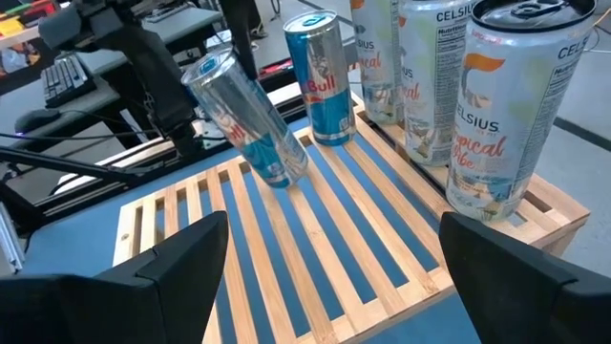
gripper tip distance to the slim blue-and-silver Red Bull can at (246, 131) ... 18.7 cm
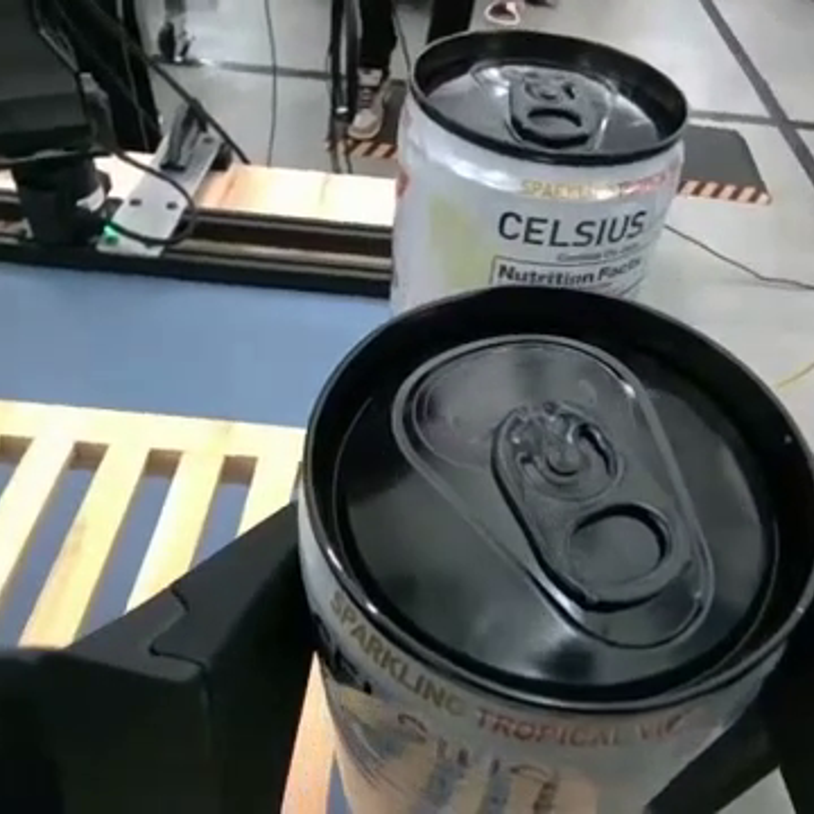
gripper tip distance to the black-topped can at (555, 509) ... 2.7 cm
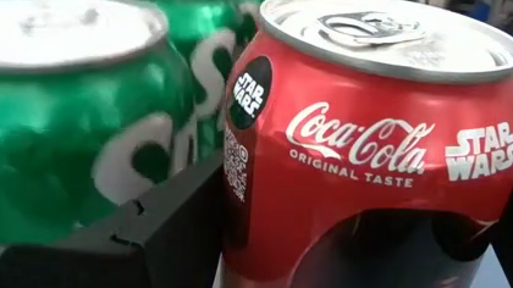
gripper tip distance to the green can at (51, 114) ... 7.4 cm
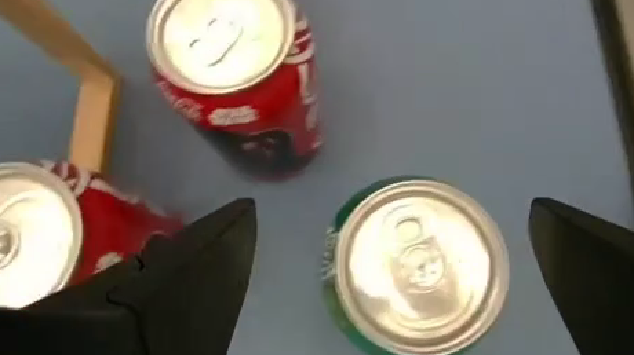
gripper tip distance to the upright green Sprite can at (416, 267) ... 3.6 cm
